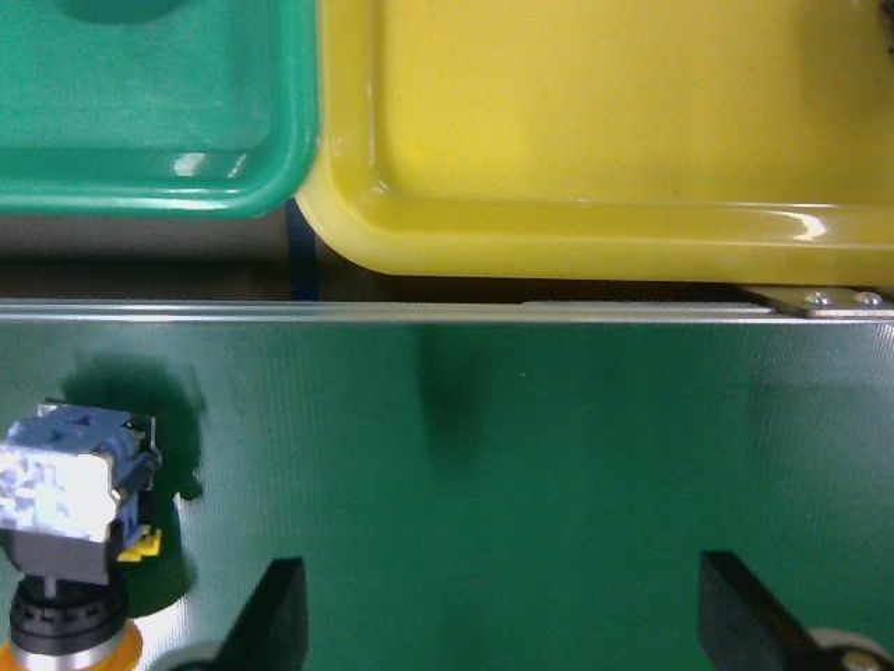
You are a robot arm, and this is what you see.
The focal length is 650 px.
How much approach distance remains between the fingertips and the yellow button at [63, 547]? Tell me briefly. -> 0.4 inches ahead.
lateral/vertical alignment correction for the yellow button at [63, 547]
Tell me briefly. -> 4.5 inches to the left and 0.0 inches up, roughly.
